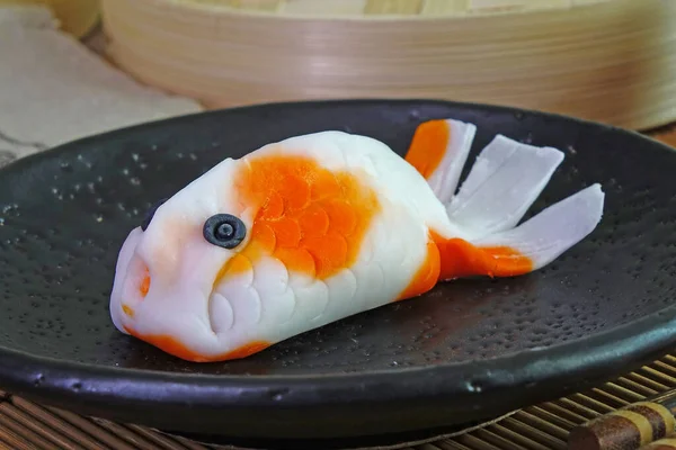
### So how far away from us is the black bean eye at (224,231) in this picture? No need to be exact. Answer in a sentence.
It's roughly 26 centimeters from the lens.

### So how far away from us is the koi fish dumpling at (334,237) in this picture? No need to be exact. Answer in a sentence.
It's roughly 27 centimeters from the lens.

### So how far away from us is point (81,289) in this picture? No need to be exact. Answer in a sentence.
It's roughly 30 centimeters from the lens.

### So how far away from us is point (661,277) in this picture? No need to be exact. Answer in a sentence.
It's roughly 28 centimeters from the lens.

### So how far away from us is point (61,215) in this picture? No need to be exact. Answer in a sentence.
It's roughly 32 centimeters from the lens.

